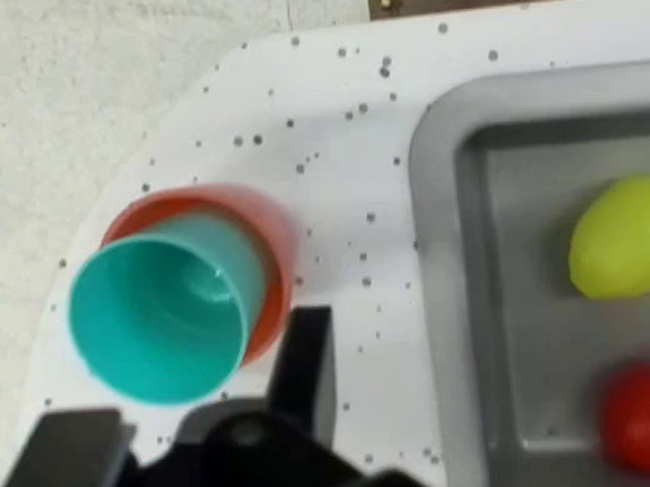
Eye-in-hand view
Relative to the camera, the yellow lemon at [638, 239] sits at a depth of thirty-two centimetres.
The camera is separated from pixel [153, 210] by twenty-eight centimetres.
Along the camera's viewing axis, the teal cup at [165, 314] is twenty-nine centimetres out.
Looking through the camera, the speckled counter at [355, 157] is about thirty centimetres away.
From the lens, pixel [188, 144] is about thirty-one centimetres away.
Between pixel [532, 323] and pixel [60, 137], the one lying at greater depth is pixel [60, 137].
In camera coordinates, pixel [238, 387] has a depth of thirty-three centimetres.
The depth of pixel [593, 218] is thirty-three centimetres.
